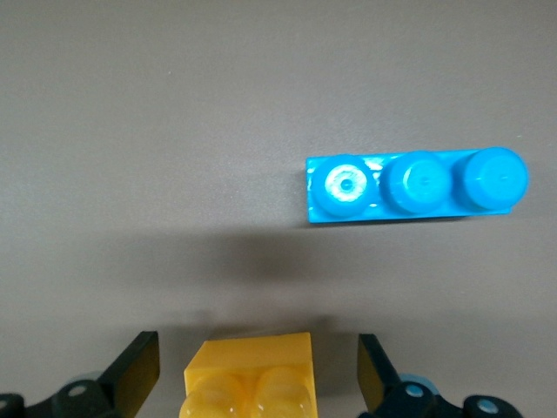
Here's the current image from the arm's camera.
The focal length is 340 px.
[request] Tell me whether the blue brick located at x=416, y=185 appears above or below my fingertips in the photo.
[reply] above
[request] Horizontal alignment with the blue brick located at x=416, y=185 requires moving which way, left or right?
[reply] right
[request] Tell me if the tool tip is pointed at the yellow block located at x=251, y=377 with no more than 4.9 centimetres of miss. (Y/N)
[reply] Y
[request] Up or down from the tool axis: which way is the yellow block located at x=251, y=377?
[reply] down
